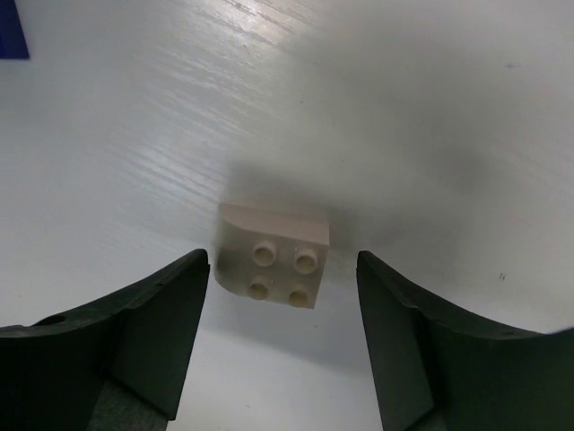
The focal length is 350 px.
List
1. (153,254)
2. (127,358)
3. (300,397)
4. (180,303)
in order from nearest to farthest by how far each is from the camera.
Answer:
1. (127,358)
2. (180,303)
3. (153,254)
4. (300,397)

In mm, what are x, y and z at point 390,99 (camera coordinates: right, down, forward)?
(34, -41, 127)

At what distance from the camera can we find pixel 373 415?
19.3cm

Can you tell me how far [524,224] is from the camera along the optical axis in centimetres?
14.1

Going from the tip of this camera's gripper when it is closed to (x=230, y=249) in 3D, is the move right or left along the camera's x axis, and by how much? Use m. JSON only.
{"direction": "left", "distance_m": 0.019}

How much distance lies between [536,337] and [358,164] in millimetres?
102

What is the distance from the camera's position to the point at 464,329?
0.226ft

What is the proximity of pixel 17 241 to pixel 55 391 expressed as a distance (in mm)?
141

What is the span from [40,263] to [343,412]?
175mm

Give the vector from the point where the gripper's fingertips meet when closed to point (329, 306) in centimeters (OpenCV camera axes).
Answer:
(2.2, 2.5, 1.6)

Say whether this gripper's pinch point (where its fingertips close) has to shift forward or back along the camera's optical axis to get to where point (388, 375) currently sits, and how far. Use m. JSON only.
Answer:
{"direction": "back", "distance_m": 0.052}

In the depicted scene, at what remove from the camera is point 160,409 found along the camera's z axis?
97 mm

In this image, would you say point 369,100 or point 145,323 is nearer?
point 145,323

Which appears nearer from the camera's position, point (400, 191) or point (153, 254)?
point (400, 191)

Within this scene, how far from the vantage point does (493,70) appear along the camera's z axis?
12.0cm

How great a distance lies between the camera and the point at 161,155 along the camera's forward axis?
14.2cm

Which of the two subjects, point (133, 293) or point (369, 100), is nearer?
point (133, 293)

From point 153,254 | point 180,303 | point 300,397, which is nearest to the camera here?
point 180,303

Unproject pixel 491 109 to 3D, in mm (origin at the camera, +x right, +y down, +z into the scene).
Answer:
(70, -37, 125)

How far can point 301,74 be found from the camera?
0.412ft

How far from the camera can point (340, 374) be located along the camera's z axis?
0.183 m

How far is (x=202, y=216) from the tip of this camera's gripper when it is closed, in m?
0.038

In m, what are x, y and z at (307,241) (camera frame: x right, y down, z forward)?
(0.004, 0.010, 0.130)

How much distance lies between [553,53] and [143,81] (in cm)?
14.4

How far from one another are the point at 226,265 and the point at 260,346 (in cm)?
6.4

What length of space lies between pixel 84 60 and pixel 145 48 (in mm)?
25

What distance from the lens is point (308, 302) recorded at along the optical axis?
0.453 feet
